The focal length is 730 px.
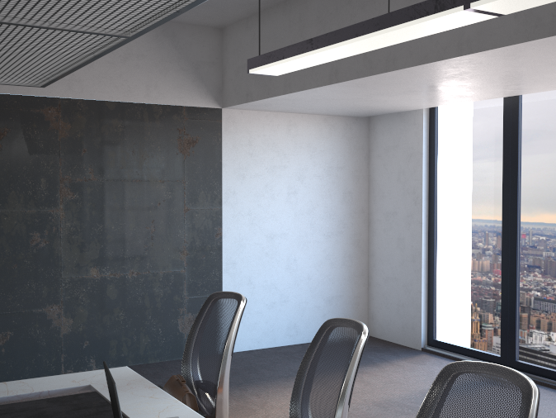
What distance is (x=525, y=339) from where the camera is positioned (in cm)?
656

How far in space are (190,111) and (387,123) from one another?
2228 millimetres

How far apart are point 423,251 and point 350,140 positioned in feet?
5.21

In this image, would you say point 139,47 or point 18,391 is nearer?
point 18,391

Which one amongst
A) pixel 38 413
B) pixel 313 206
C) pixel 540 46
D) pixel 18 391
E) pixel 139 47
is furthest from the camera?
pixel 313 206

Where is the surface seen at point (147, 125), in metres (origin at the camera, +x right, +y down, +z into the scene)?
(-1.26, -0.80, 7.21)

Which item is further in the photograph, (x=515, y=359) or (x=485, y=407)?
(x=515, y=359)

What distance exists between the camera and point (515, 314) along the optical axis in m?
6.64

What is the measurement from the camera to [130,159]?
714 cm

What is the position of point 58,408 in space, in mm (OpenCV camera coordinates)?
(-962, 878, 3278)

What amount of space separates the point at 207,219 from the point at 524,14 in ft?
13.9

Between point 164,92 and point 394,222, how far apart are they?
2848 mm

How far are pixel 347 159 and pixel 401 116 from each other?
31.8 inches

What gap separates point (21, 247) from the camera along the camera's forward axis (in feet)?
21.9

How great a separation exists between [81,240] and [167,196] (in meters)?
0.94

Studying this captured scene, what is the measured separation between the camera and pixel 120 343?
7130 millimetres

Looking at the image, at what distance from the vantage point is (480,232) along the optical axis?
7.04 meters

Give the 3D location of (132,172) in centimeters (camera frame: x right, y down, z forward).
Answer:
(-140, -35, 715)

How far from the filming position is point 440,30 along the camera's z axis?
3.38 m

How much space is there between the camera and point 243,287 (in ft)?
25.4

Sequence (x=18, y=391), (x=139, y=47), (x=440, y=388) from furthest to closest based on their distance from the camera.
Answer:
1. (x=139, y=47)
2. (x=18, y=391)
3. (x=440, y=388)

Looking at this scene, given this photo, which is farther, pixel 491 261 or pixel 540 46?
pixel 491 261

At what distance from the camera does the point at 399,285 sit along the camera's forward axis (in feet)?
26.3
